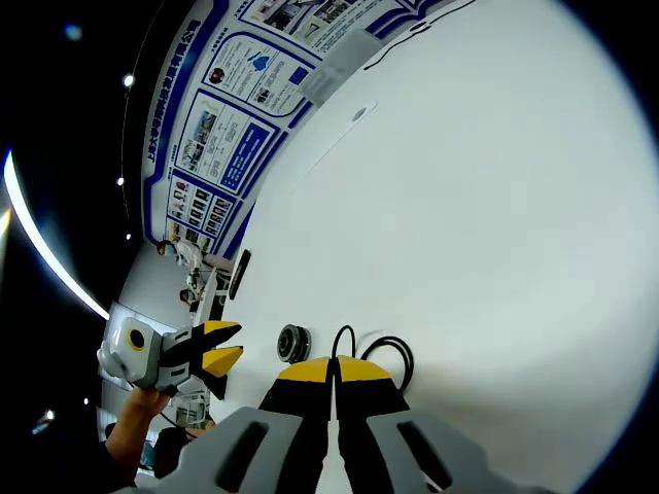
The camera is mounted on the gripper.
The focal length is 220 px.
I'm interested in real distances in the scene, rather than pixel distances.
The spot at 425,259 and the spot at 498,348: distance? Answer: About 7.8 centimetres apart.
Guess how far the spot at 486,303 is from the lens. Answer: 9.4 centimetres from the camera.
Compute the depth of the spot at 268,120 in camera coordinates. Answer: About 181.5 centimetres.
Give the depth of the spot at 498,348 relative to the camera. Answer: About 7.8 centimetres.
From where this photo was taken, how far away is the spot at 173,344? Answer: It's about 20.1 centimetres away.
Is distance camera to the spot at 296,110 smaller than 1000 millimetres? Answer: No.
